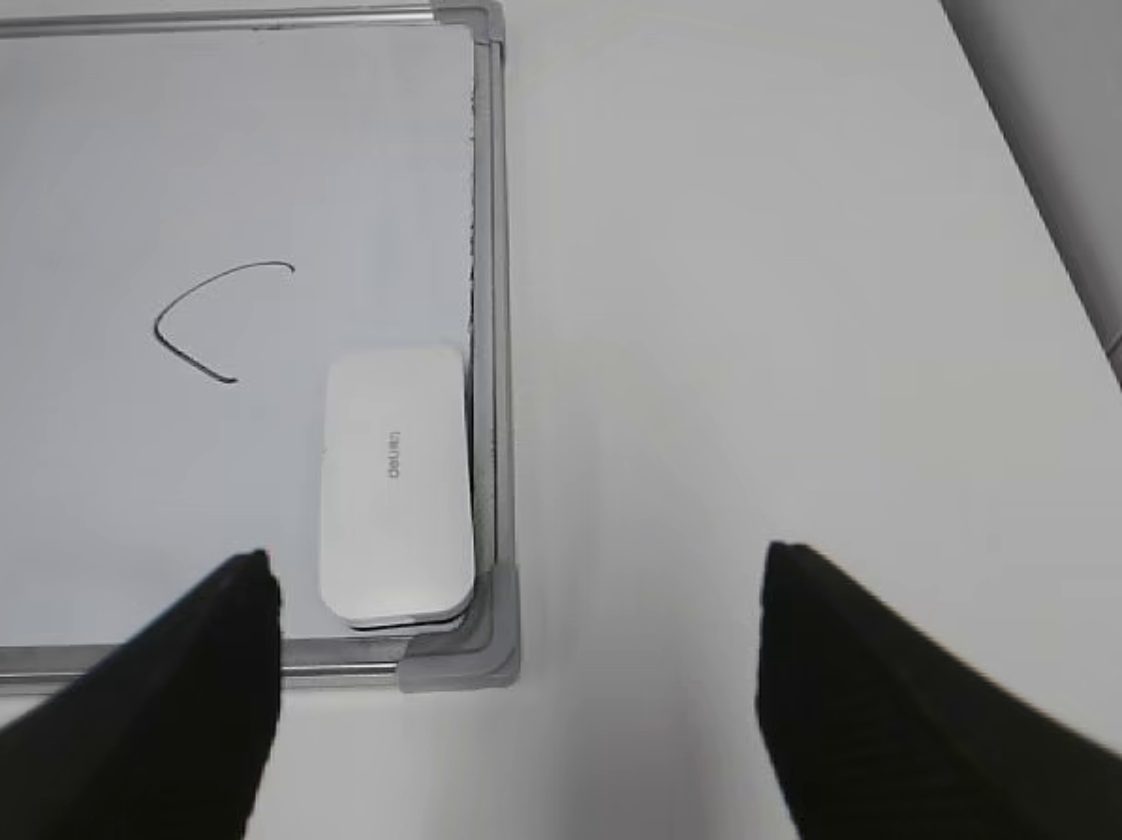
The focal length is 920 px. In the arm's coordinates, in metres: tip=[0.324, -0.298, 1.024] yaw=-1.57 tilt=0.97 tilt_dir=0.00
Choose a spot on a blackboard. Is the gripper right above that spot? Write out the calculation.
Blackboard: pixel (493, 284)
Spot straight below the gripper: (507, 834)
Gap right in the image ≈ -0.005 m
Gap up in the image ≈ 0.249 m
Image right, in the arm's axes = (cos(yaw), sin(yaw)) = (cos(-1.57), sin(-1.57)) = (0.001, -1.000)
Image up, in the arm's axes = (-sin(yaw), cos(yaw)) = (1.000, 0.001)
Move = gap right × image right + gap up × image up = -0.005 × (0.001, -1.000) + 0.249 × (1.000, 0.001) = (0.249, 0.005) m
Target = tip + move = (0.324, -0.298) + (0.249, 0.005) = (0.573, -0.293) m
Length of the move = √(0.249² + 0.005²) = 0.249 m
Lined up (within 0.02 m)? 0.249 ≥ 0.02, so no
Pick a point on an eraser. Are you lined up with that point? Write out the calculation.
Eraser: pixel (397, 483)
Spot straight below the gripper: (507, 834)
Gap right in the image ≈ -0.044 m
Gap up in the image ≈ 0.133 m
Image right, in the arm's axes = (cos(yaw), sin(yaw)) = (cos(-1.57), sin(-1.57)) = (0.001, -1.000)
Image up, in the arm's axes = (-sin(yaw), cos(yaw)) = (1.000, 0.001)
Move = gap right × image right + gap up × image up = -0.044 × (0.001, -1.000) + 0.133 × (1.000, 0.001) = (0.133, 0.044) m
Target = tip + move = (0.324, -0.298) + (0.133, 0.044) = (0.457, -0.254) m
Length of the move = √(0.133² + 0.044²) = 0.140 m
Lined up (within 0.02 m)? 0.140 ≥ 0.02, so no
